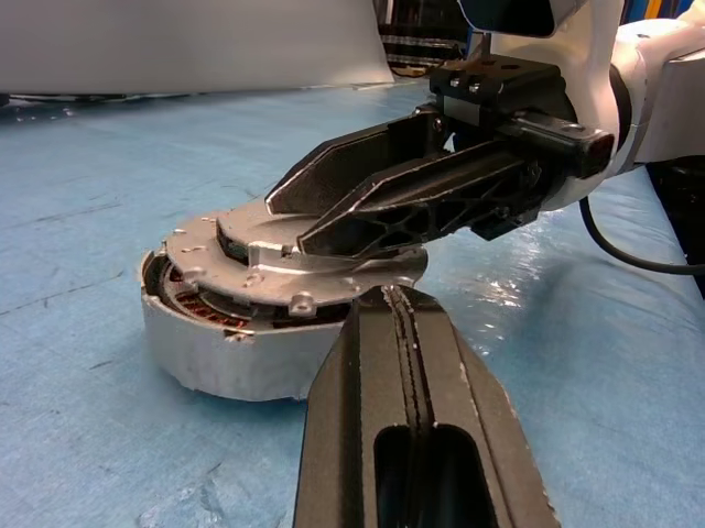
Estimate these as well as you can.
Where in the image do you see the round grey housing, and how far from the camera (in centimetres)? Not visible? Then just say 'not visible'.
221,358, 11.8 cm

